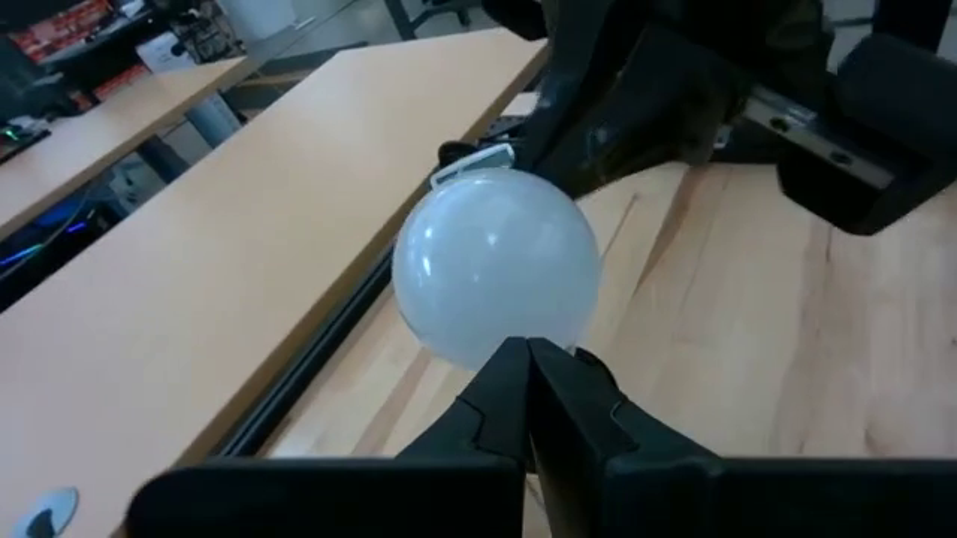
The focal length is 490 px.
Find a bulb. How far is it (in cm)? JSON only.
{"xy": [497, 269], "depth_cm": 12.0}
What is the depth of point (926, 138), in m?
0.123
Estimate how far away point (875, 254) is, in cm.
41.5
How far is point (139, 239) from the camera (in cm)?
96.9
